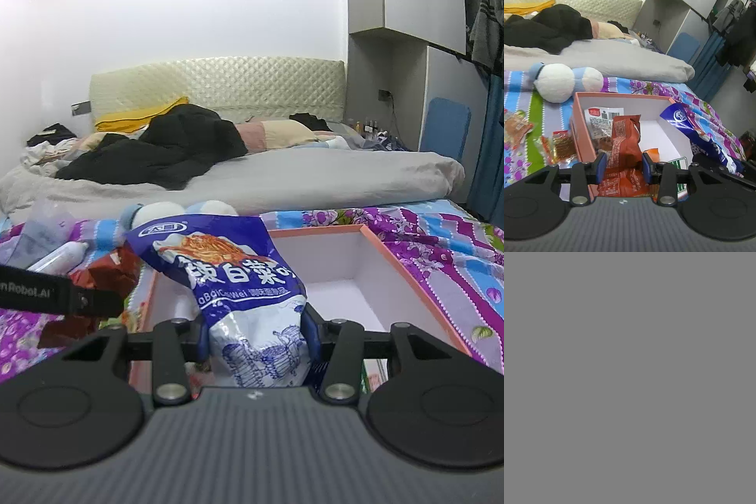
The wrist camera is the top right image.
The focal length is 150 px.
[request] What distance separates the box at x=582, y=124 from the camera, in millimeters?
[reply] I'd say 290 millimeters.
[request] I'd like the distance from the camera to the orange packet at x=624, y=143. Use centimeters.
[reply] Close to 14.5 centimeters.
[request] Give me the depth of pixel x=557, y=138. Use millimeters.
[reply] Somewhere near 347 millimeters.
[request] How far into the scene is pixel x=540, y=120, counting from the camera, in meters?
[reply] That's 0.375 meters.
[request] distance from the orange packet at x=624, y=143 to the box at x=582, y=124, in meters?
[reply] Looks like 0.172 meters.
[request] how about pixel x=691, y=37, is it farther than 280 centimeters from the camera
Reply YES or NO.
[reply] NO
